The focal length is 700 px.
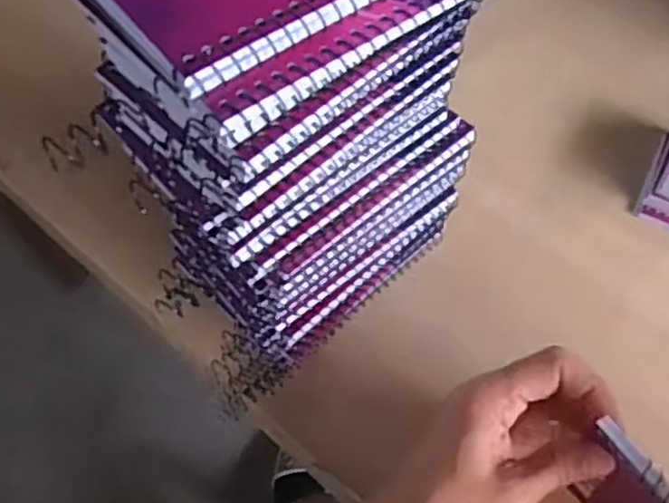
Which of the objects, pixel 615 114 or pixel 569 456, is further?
pixel 615 114

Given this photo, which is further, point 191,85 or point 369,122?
point 369,122

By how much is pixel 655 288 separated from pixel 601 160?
0.336 feet

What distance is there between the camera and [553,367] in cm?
32.1

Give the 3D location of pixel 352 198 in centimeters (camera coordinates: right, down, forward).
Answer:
(0.9, -2.5, 33.1)

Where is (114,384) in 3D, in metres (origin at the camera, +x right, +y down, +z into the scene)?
(-0.437, 0.264, 1.482)

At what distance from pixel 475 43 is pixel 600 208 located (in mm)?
168

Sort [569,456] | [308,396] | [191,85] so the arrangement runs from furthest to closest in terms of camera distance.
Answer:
1. [308,396]
2. [569,456]
3. [191,85]

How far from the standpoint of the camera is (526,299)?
435 mm

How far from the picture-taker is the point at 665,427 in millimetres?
385

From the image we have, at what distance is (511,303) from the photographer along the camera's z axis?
435mm

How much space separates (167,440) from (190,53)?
3.950 ft

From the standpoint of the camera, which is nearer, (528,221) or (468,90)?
(528,221)

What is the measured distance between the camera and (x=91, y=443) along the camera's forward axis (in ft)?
4.734

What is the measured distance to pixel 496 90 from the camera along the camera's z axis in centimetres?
50.9

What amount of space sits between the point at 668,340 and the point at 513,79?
0.731 ft

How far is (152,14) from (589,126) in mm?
377

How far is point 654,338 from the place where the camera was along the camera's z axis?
0.416 meters

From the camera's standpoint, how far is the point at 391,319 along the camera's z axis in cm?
42.7

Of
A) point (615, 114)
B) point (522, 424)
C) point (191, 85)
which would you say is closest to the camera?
point (191, 85)

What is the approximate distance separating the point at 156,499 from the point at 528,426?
106.8 centimetres

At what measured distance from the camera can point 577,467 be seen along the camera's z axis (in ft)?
1.042

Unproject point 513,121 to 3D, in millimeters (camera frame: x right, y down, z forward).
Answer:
(131, -94, 496)
